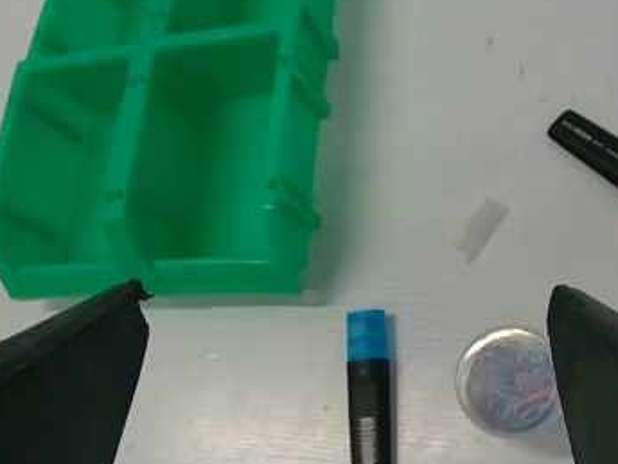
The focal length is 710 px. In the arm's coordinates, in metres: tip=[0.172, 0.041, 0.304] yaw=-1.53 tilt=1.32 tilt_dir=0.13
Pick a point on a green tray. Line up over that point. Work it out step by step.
Green tray: at (153, 159)
Going straight down, the gripper lands at: (535, 452)
Gap right in the picture: about -0.238 m
Gap up in the picture: about 0.197 m
Picture right, in the arm's axes = (cos(yaw), sin(yaw)) = (cos(-1.53), sin(-1.53)) = (0.041, -0.999)
Picture up, in the arm's axes = (-sin(yaw), cos(yaw)) = (0.999, 0.041)
Move = gap right * picture right + gap up * picture up = -0.238 * (0.041, -0.999) + 0.197 * (0.999, 0.041) = (0.187, 0.246) m
Target = tip + move = (0.172, 0.041) + (0.187, 0.246) = (0.359, 0.287) m
Length of the move = sqrt(0.187^2 + 0.246^2) = 0.309 m
Lined up already (within 0.02 m)? 0.309 >= 0.02, so no
